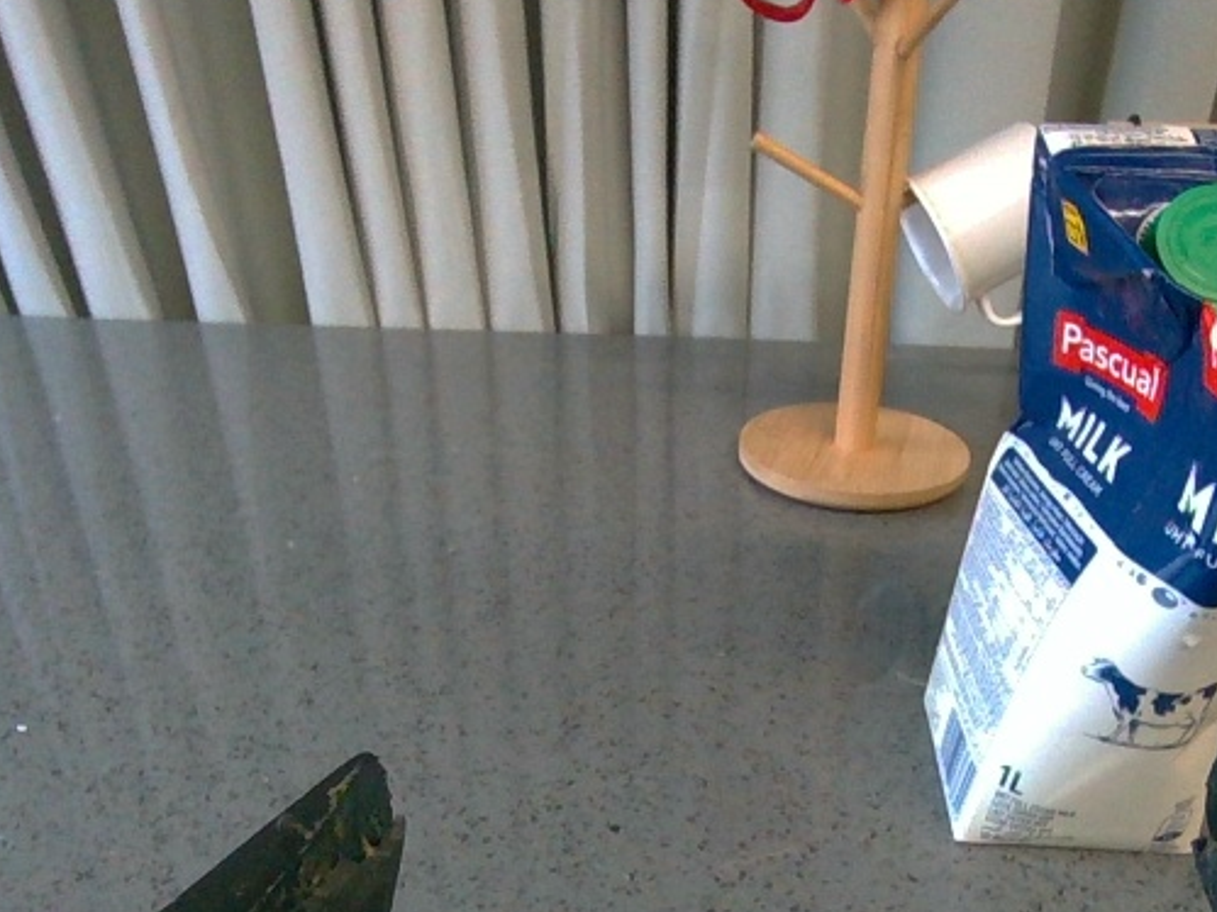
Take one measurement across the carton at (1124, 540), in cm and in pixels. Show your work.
Actual span: about 19.8 cm
Edge pixels: (1064, 844), (1207, 127)
Span in pixels = sqrt((1207 - 1064)^2 + (844 - 127)^2) = 731 px
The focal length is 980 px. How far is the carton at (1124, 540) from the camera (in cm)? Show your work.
Distance = focal length * actual span / span in pixels = 980 * 19.8 / 731 = 26.5 cm
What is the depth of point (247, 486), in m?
0.498
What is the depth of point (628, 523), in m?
0.477
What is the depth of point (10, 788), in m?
0.302
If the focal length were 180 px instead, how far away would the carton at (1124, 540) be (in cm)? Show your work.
Distance = focal length * actual span / span in pixels = 180 * 19.8 / 731 = 4.9 cm
